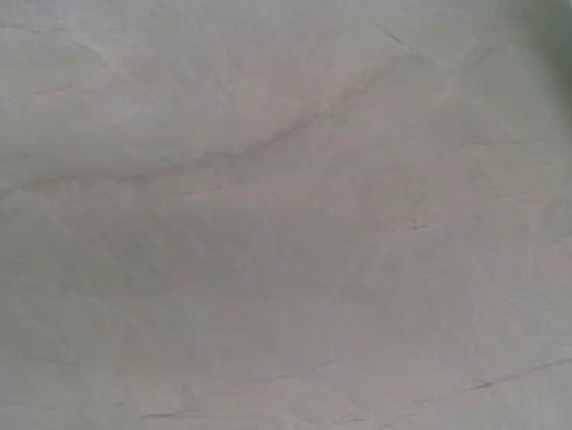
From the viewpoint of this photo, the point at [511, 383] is 28.4 centimetres away.
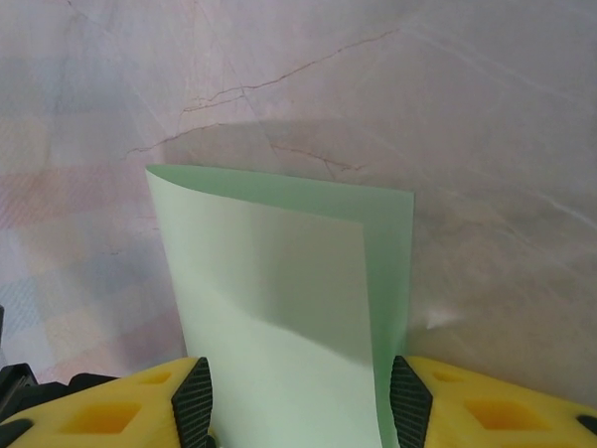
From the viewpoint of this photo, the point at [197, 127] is 12.2 centimetres away.
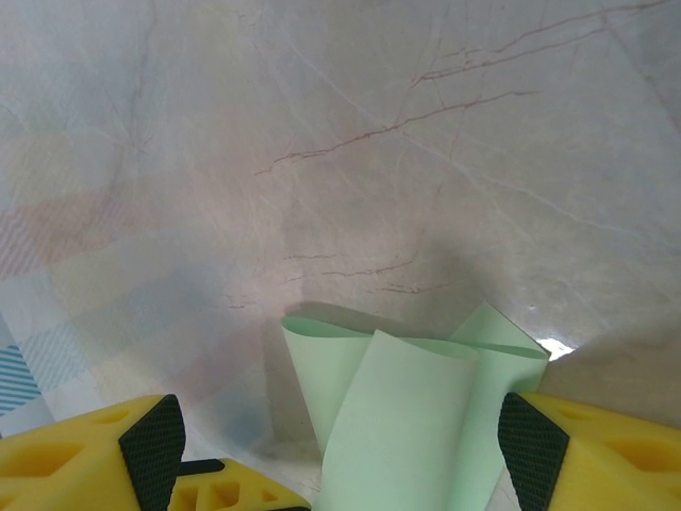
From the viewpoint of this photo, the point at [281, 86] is 9.9 centimetres away.
